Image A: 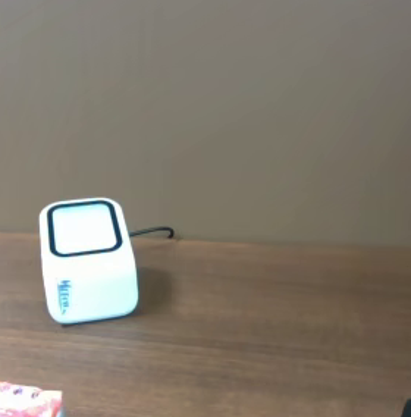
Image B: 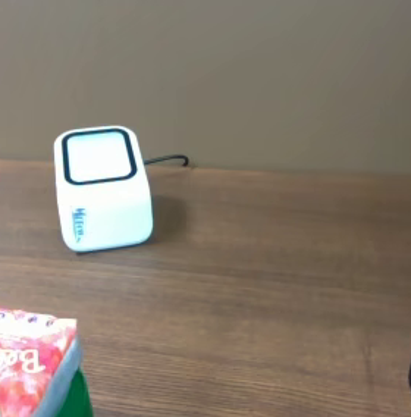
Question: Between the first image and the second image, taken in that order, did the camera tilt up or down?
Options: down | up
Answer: down

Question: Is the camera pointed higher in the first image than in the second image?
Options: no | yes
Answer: yes

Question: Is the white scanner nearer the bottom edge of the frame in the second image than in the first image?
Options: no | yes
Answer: no

